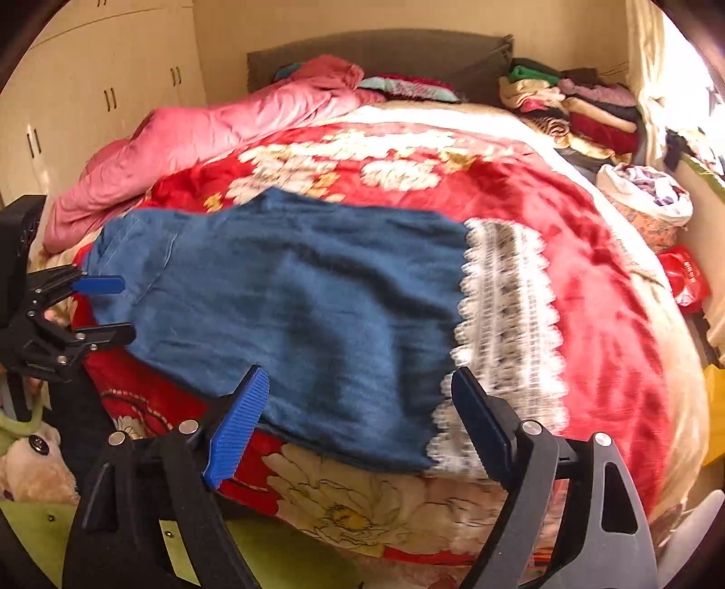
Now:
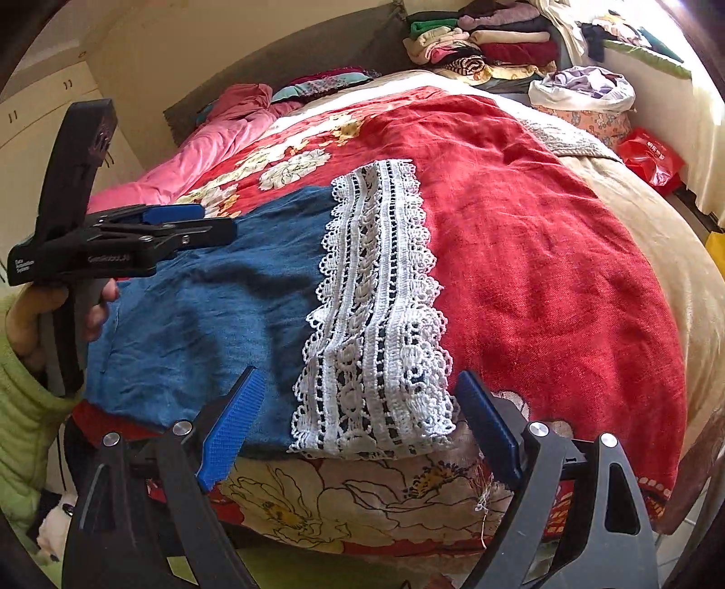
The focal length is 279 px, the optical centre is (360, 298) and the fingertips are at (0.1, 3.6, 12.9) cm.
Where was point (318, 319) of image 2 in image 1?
[462, 359]
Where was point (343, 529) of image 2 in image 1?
[403, 536]
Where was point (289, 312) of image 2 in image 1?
[425, 339]
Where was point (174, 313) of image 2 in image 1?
[271, 284]
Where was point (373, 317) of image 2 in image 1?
[522, 377]
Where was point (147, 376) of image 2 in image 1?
[217, 341]
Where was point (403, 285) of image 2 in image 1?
[544, 357]
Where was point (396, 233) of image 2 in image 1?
[535, 306]
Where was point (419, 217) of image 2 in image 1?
[551, 298]
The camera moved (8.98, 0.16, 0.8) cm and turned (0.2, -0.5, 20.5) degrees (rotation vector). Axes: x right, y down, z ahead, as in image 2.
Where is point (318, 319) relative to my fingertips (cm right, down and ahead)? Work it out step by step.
In image 1: (462, 359)
Lens distortion: small
With the camera's turn undone = (462, 359) rotated by (-0.2, 0.5, -20.5) degrees = (480, 320)
Disparity in x = 480 - 318 = 162 px
Pixels from centre = 480 - 360 = 120 px
Depth = (focal length × move right - pixels from centre × move ahead) / disparity = (279 × 8.98 - 120 × 0.8) / 162 = (2505.42 - 96) / 162 = 2409.42 / 162 = 14.9 cm
Right of the camera = (x - centre x) × depth / focal length = (318 - 360) × 14.9 / 279 = -2.2 cm
Down from the camera = (y - centre y) × depth / focal length = (319 - 298) × 14.9 / 279 = 1.1 cm
From the fingertips = (right, down, depth) - fingertips = (-2.2, 1.1, 14.9) - (0.1, 3.6, 12.9) = (-2.3, -2.5, 2.0) cm
Between the fingers? no
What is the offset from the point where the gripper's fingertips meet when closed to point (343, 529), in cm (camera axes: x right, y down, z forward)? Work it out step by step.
In image 1: (403, 536)
Lens distortion: too large to triangulate
Depth ≈ 11.1 cm
Right of the camera ≈ -0.9 cm
Down from the camera ≈ 12.4 cm
From the fingertips = (right, down, depth) - fingertips = (-0.9, 12.4, 11.1) - (0.1, 3.6, 12.9) = (-1.0, 8.8, -1.8) cm
Between the fingers? no
